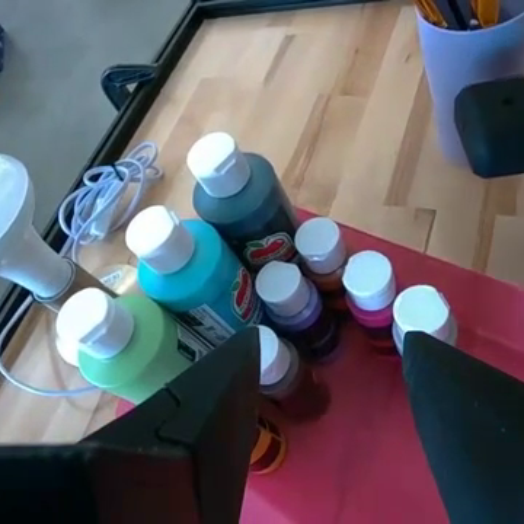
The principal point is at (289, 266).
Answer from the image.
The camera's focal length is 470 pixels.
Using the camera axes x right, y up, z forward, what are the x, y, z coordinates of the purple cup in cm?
(11.3, 13.0, 29.1)
